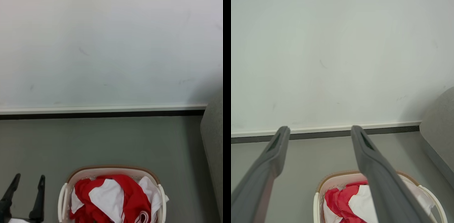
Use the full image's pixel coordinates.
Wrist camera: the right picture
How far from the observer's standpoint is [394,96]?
723 mm

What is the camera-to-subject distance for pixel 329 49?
0.54 metres

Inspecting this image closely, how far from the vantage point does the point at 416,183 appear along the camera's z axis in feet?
1.47

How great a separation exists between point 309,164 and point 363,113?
1.134 ft

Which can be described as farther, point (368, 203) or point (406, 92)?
point (406, 92)

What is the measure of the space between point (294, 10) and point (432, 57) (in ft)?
1.80

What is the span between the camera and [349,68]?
1.970ft

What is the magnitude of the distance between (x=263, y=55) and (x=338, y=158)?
0.51 metres

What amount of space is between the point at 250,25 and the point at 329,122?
1.620 feet

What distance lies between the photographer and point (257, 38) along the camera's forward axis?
0.47 m

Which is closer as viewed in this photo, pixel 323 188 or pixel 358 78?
pixel 323 188

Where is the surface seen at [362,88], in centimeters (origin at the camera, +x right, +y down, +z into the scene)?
(8.3, -9.5, 66.4)

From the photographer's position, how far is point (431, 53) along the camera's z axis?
64.3 centimetres

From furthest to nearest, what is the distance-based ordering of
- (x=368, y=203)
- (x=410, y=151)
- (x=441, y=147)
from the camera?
(x=410, y=151)
(x=441, y=147)
(x=368, y=203)

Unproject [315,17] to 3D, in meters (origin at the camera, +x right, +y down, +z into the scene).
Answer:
(-0.086, -0.299, 0.478)

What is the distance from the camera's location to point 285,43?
0.49 metres

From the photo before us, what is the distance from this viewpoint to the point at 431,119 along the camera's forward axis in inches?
25.23
